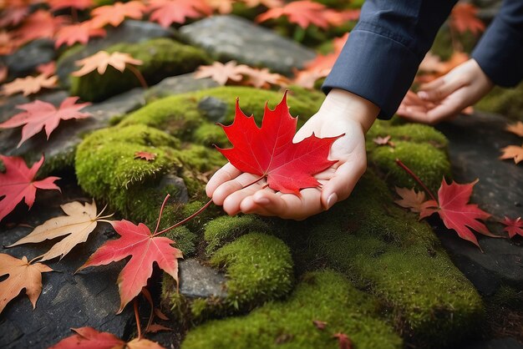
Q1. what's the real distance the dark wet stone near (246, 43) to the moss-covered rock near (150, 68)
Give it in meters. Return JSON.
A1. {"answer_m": 0.205}

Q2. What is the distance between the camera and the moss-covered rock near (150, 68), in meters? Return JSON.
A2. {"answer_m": 0.854}

